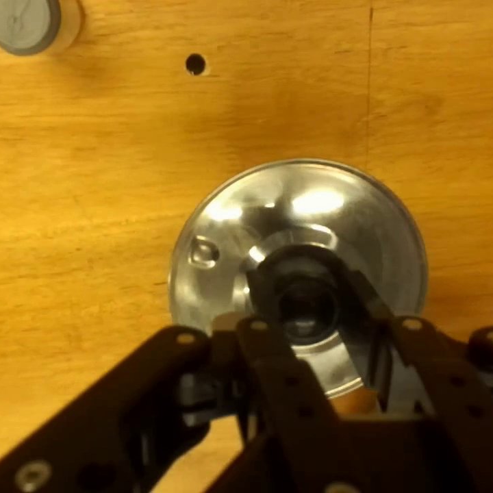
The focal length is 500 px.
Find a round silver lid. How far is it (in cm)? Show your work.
Position in the image: (297, 200)
Edges: (173, 252), (418, 232)
Apparent size = √((418 - 173)² + (252 - 232)²) = 246 px
True size ≈ 8.6 cm
Depth = focal length · true size / apparent size = 500 · 8.6 / 246 = 17.5 cm
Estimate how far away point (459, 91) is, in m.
0.235
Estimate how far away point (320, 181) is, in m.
0.171
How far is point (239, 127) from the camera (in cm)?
23.9
